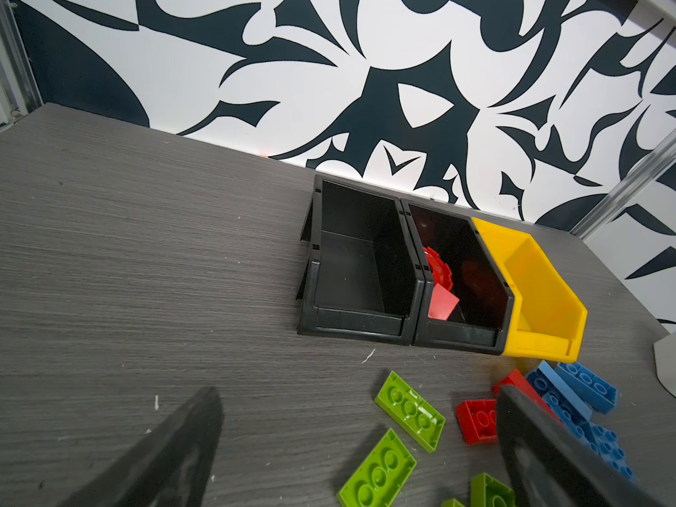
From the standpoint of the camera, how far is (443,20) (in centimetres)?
42.9

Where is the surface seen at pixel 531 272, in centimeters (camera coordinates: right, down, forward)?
(30.2, 2.7, 42.5)

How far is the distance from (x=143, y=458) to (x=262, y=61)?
1.678 ft

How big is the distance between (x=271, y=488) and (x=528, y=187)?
74.1 centimetres

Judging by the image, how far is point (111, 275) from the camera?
0.941ft

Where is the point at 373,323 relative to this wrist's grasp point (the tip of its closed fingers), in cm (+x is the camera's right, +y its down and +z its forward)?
(3.3, 1.9, 19.9)

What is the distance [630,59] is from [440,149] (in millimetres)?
367

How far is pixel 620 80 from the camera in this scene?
1.654 ft

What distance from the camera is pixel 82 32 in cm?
41.4

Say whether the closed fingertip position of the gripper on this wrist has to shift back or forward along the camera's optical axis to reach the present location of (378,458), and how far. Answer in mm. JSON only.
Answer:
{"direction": "forward", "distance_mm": 143}

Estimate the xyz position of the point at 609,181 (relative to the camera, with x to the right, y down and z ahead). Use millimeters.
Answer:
(681, -168, 663)

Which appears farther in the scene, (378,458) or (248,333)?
(248,333)

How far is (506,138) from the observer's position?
568 millimetres

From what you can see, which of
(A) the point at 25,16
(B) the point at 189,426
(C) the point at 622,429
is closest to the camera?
(B) the point at 189,426

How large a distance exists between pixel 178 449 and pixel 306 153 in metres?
0.529

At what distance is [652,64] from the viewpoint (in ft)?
1.597

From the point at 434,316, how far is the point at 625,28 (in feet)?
1.928

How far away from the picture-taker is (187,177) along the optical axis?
0.413 meters

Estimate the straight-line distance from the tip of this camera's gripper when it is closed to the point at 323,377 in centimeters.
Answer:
19.5

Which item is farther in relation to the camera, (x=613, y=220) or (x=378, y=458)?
(x=613, y=220)

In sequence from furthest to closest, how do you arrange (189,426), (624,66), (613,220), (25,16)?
(613,220)
(624,66)
(25,16)
(189,426)

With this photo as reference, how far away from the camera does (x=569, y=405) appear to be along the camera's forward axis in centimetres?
31.5

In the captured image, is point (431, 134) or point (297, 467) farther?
point (431, 134)

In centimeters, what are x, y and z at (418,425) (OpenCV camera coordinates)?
(7.6, 14.8, 26.3)

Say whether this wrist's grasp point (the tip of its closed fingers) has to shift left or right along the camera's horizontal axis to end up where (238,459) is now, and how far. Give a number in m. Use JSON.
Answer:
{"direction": "left", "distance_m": 0.078}

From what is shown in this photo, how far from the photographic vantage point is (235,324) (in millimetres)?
289

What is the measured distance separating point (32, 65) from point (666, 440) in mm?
1013
